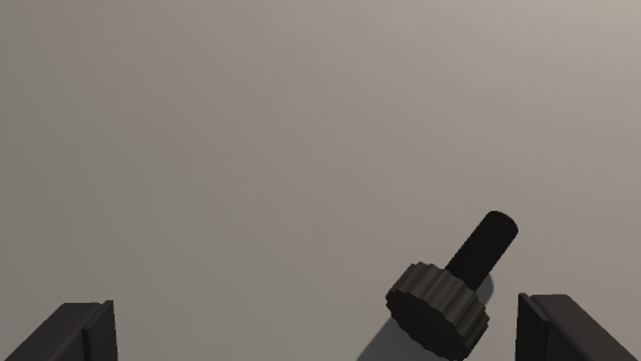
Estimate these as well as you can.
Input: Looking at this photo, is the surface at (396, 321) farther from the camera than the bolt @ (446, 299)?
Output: Yes
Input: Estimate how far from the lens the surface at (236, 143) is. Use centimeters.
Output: 29.3
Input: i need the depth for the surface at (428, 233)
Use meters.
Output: 0.264
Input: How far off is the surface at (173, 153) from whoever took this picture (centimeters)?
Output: 28.8
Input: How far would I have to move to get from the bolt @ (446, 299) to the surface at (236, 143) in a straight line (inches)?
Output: 5.5
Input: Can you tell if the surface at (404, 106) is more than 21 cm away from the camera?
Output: Yes
